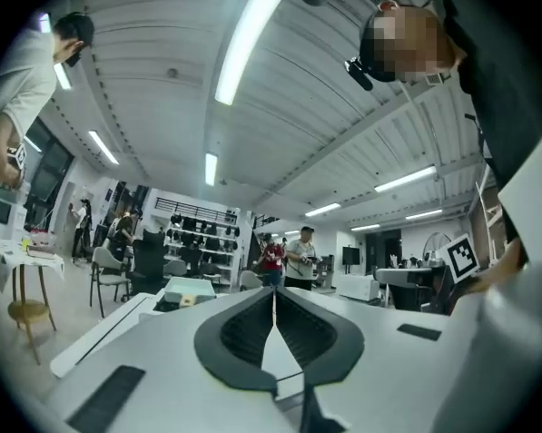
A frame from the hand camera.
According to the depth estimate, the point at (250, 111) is 1.7m from the camera.
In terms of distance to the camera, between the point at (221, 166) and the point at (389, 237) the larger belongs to the point at (389, 237).
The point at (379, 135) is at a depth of 1.5m.
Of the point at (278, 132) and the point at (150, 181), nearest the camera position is the point at (278, 132).
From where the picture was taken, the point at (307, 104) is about 1.4m away.
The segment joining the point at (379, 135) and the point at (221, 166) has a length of 3.1m.
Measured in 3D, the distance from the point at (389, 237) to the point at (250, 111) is 5.2m.
